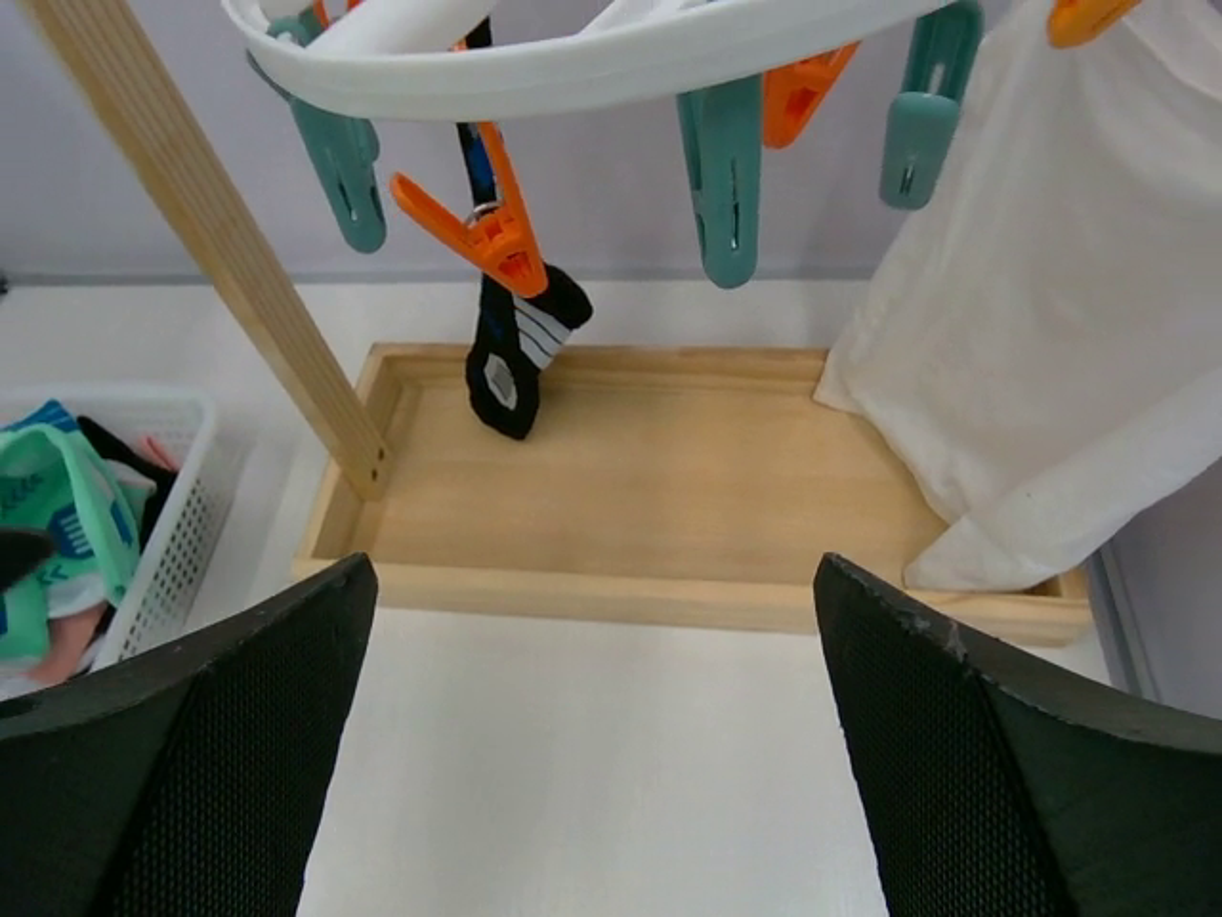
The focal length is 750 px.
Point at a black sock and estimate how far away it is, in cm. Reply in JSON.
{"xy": [520, 333], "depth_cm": 54.2}
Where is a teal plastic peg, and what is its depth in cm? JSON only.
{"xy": [923, 119], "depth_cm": 18.3}
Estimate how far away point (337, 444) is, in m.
0.578
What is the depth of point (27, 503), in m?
0.564
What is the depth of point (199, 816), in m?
0.084
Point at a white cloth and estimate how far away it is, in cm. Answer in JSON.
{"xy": [1028, 352], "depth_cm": 46.0}
